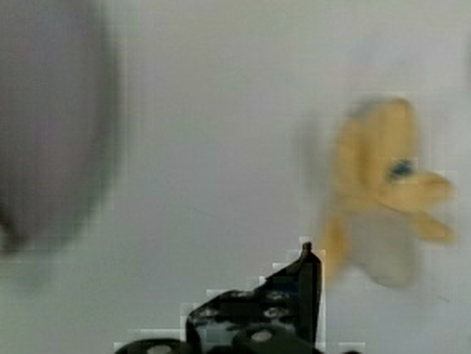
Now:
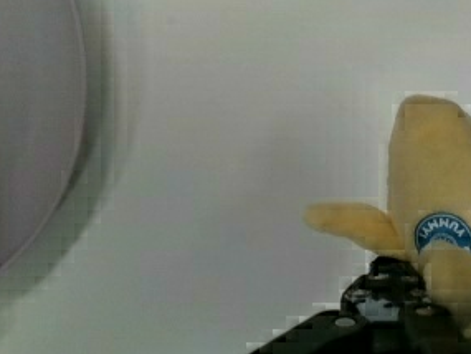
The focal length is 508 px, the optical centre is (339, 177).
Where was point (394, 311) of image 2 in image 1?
on the gripper
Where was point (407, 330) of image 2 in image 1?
on the gripper
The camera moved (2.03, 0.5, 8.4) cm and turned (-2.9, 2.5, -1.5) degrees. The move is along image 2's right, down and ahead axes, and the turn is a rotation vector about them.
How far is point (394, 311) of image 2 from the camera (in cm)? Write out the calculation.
Same point in image 1: it moves with the camera, so can't triangulate
Depth ≈ 11.4 cm
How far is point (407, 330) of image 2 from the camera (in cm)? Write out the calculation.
Same point in image 1: it moves with the camera, so can't triangulate
Depth ≈ 10.6 cm
